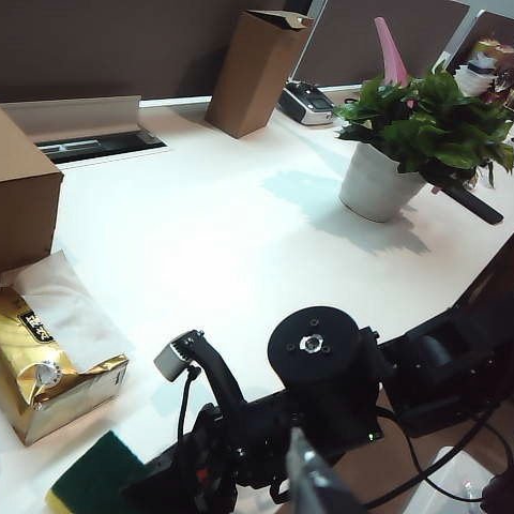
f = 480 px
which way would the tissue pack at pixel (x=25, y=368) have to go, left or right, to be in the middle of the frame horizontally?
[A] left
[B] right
[B] right
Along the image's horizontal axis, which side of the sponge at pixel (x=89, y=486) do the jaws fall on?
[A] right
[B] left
[A] right
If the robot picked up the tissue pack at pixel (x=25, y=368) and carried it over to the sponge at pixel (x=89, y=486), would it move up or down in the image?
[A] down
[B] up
[A] down
